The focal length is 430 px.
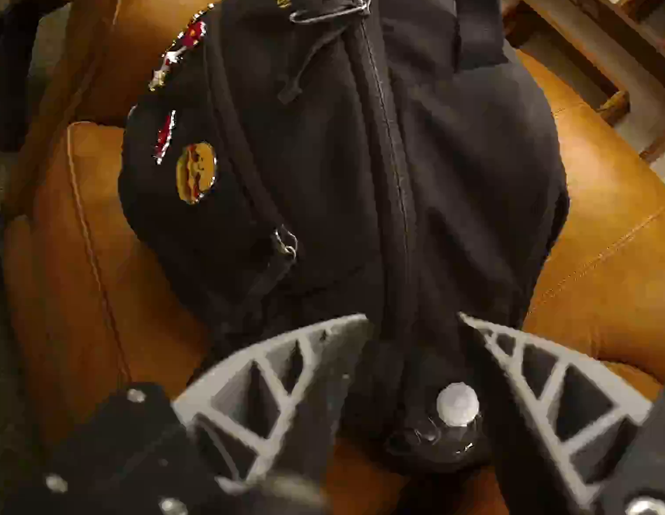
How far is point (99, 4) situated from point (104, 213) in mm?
253

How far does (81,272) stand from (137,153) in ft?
0.757

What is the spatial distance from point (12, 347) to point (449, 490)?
738 millimetres

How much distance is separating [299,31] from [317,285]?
0.110 meters

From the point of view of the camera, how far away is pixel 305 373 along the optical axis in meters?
0.090

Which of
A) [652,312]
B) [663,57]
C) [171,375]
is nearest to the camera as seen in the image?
[171,375]

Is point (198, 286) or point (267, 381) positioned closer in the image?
point (267, 381)

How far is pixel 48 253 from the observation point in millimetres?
430

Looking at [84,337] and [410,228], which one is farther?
[84,337]

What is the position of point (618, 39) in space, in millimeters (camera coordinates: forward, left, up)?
(1431, -1148, 883)

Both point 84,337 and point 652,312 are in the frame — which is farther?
point 652,312

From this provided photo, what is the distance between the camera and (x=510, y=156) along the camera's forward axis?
0.170 meters

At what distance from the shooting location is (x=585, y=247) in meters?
0.685

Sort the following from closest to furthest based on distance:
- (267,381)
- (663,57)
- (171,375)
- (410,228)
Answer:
(267,381) < (410,228) < (171,375) < (663,57)

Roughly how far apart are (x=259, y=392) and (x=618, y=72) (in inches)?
78.52

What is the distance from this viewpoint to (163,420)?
7.4cm

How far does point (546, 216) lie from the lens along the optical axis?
0.185 metres

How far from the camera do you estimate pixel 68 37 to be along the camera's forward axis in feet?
1.720

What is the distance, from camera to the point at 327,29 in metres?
0.174

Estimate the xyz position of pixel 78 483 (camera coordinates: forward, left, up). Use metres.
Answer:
(0.062, 0.038, -0.033)

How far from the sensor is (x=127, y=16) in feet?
1.423

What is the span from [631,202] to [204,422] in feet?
2.748

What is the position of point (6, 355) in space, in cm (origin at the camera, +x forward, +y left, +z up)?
(71.3, 55.4, -17.2)
